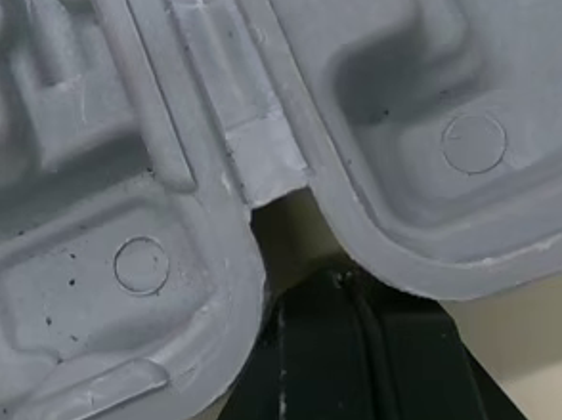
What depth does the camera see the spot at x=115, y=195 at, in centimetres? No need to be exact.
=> About 10 centimetres
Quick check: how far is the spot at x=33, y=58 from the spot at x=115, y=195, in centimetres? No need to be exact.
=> About 2 centimetres
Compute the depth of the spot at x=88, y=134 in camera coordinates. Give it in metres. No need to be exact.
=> About 0.10 metres
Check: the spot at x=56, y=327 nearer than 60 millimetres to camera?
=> No
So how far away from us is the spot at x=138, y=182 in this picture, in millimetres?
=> About 101 millimetres
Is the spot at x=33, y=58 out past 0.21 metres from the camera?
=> No
